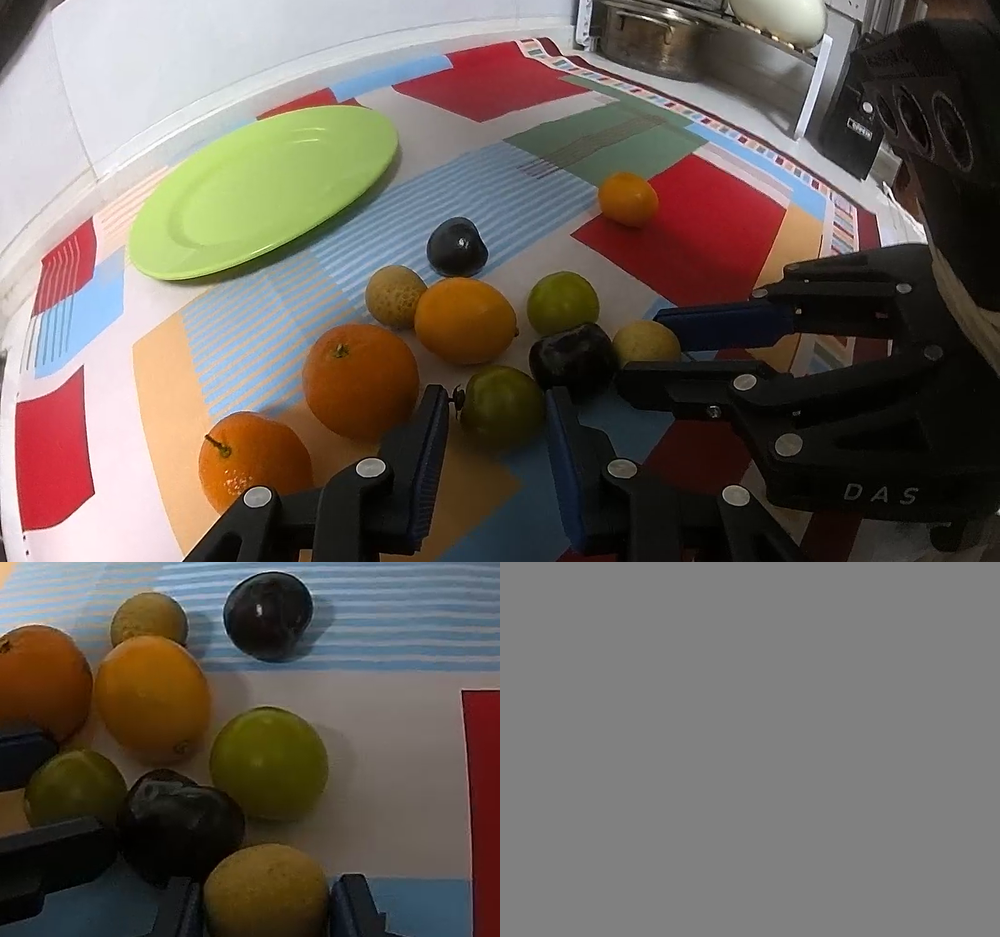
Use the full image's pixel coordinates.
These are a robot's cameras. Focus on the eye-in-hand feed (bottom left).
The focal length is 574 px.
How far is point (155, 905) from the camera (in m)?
0.139
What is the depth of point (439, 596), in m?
0.190
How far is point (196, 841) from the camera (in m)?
0.125
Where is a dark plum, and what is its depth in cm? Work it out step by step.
Location: (180, 826)
Edge pixels: (131, 864), (216, 788)
Span in the image = √((216 - 131)² + (864 - 788)²) = 114 px
Physical span ≈ 2.7 cm
Depth = focal length × physical span / span in the image = 574 × 2.7 / 114 = 13.6 cm
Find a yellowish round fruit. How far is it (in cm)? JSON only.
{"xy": [267, 903], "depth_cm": 11.1}
